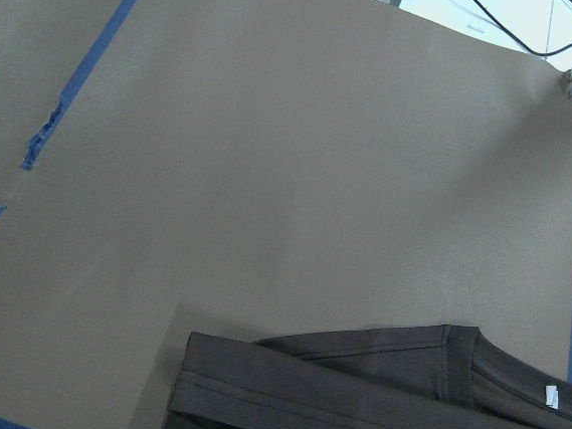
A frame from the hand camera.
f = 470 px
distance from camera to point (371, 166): 0.352 m
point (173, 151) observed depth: 0.331 m
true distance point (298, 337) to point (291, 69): 0.207 m
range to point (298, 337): 0.296 m
